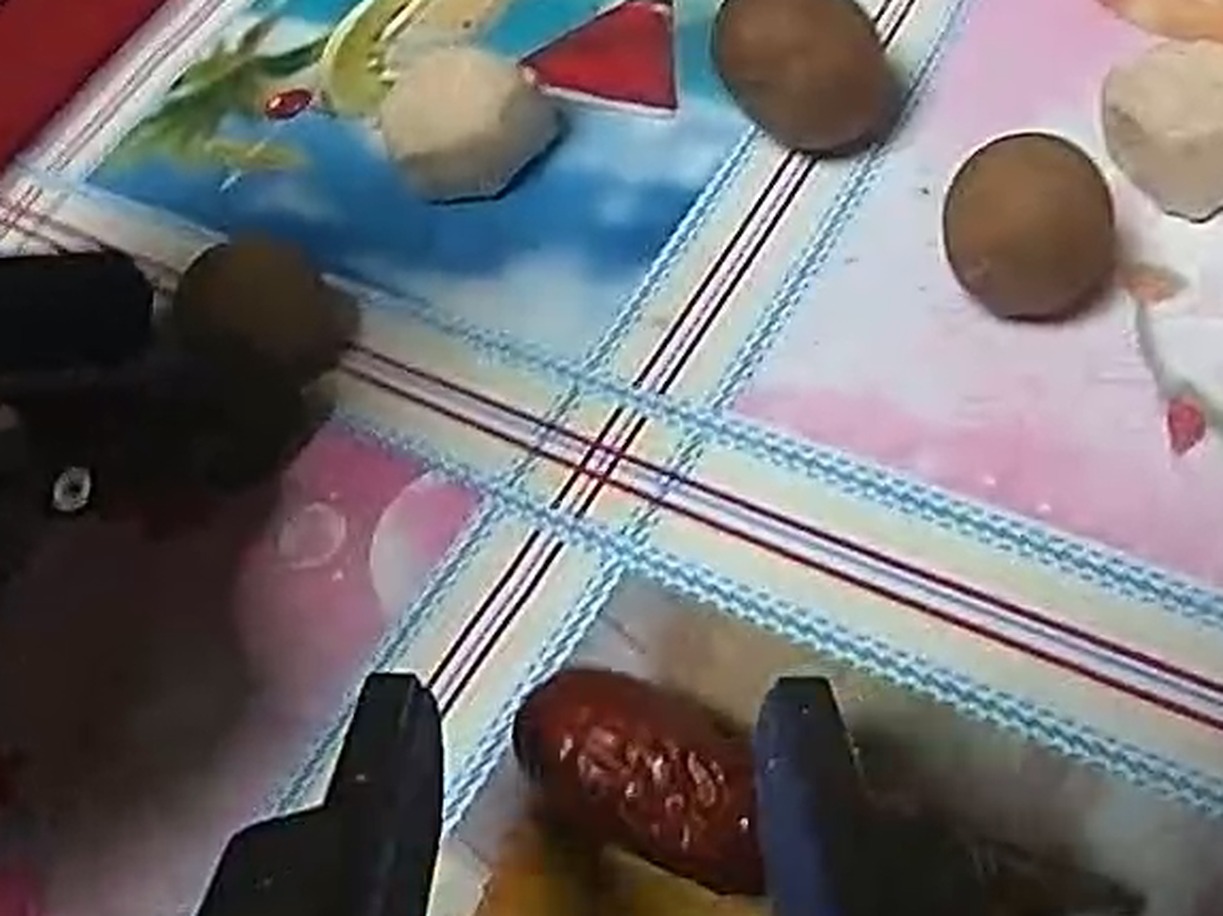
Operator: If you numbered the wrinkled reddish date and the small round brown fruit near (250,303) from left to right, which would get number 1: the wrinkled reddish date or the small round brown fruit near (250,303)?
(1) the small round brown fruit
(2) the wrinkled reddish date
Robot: (1) the small round brown fruit
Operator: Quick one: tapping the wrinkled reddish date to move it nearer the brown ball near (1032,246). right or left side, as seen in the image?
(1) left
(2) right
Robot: (1) left
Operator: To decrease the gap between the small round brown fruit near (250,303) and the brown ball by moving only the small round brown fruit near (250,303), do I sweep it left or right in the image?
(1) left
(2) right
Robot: (2) right
